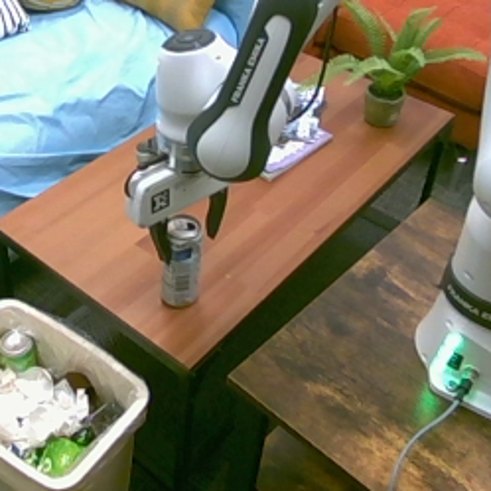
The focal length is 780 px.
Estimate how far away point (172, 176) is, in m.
1.040
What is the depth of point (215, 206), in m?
1.139
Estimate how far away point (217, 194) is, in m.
1.129
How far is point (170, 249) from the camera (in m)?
1.121
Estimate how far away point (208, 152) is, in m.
0.888
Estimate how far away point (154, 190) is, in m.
1.031
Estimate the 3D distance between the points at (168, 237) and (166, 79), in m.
0.253
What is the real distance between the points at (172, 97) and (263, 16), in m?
0.203
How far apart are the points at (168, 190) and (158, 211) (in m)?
0.033
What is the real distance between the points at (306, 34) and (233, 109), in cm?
11.7
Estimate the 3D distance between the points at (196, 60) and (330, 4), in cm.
19.4
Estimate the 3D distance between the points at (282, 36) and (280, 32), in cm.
0.5
